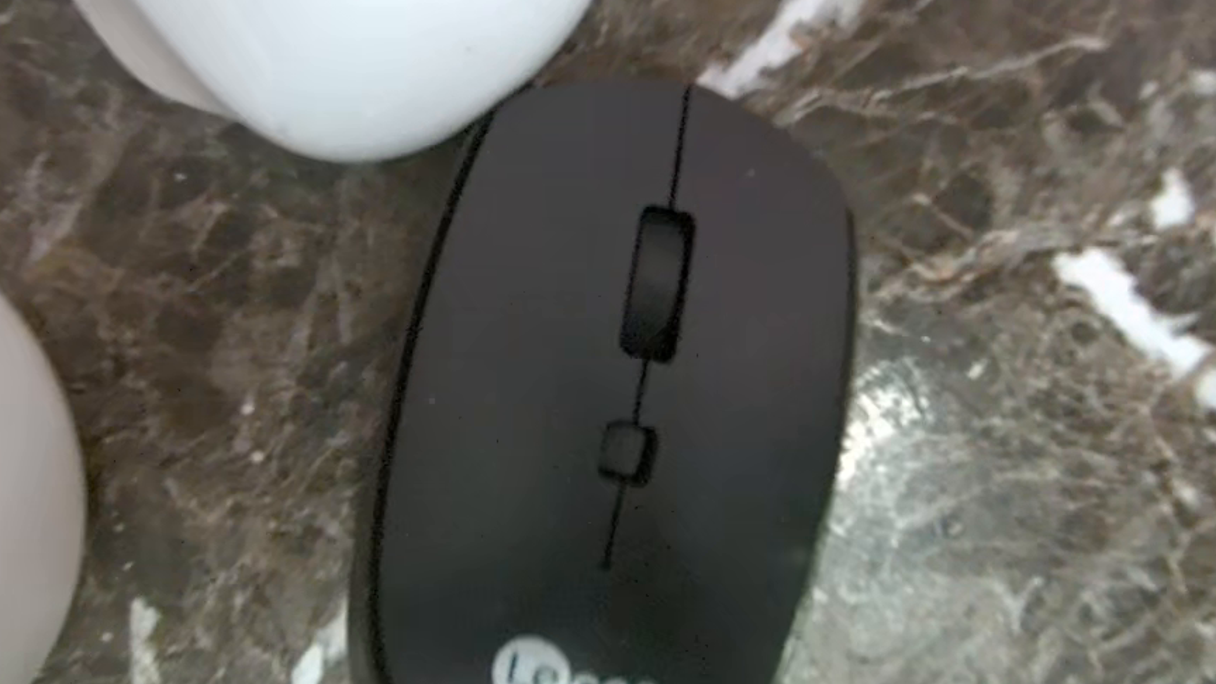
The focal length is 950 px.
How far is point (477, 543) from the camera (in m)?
0.111
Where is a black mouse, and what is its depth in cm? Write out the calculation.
Location: (621, 391)
Opposite edges: (392, 399), (822, 513)
Span in pixels = √((822 - 392)² + (513 - 399)²) = 445 px
Physical span ≈ 5.3 cm
Distance = focal length · physical span / span in pixels = 950 · 5.3 / 445 = 11.3 cm
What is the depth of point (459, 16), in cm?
9.7
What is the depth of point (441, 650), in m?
0.113
